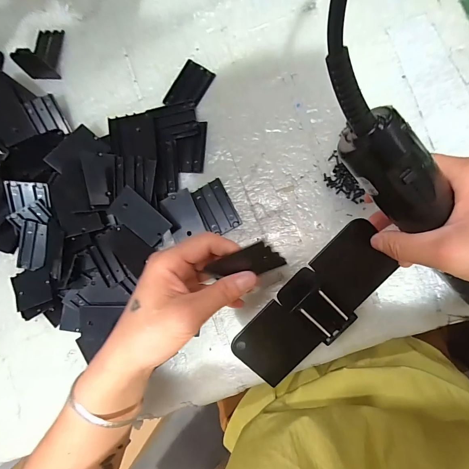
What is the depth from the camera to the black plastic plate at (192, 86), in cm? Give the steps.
Edge pixels: (193, 60), (165, 105)
Real size across the line of sight: about 5.6 cm
Size in pixels = sqrt((193 - 165)^2 + (105 - 60)^2) = 53 px
Focal length: about 290 px
Distance = focal length * real size / size in pixels = 290 * 5.6 / 53 = 30.6 cm
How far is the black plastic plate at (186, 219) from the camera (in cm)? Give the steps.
Edge pixels: (172, 193), (189, 236)
Real size across the line of sight: about 5.0 cm
Size in pixels = sqrt((189 - 172)^2 + (236 - 193)^2) = 46 px
Distance = focal length * real size / size in pixels = 290 * 5.0 / 46 = 31.5 cm
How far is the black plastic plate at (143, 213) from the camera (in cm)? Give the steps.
Edge pixels: (114, 199), (163, 237)
Real size across the line of sight: about 6.3 cm
Size in pixels = sqrt((163 - 114)^2 + (237 - 199)^2) = 62 px
Distance = focal length * real size / size in pixels = 290 * 6.3 / 62 = 29.5 cm
